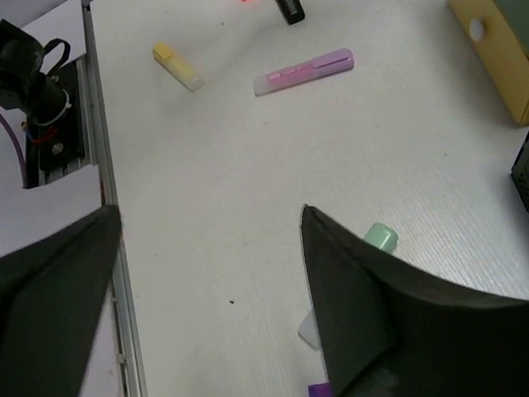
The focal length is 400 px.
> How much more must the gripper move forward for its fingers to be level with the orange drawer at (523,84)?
17.6 centimetres
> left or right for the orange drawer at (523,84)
right
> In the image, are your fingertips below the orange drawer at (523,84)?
yes
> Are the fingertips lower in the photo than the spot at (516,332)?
no
